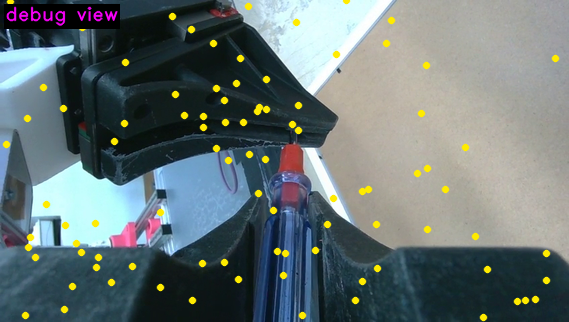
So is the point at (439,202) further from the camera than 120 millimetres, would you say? Yes.
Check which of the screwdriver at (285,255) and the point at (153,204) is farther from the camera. The point at (153,204).
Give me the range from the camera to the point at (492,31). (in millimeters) 243 millimetres.
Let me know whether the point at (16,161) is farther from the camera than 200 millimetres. No.
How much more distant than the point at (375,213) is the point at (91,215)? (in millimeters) 1967 millimetres.
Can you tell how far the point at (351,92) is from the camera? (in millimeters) 354 millimetres.
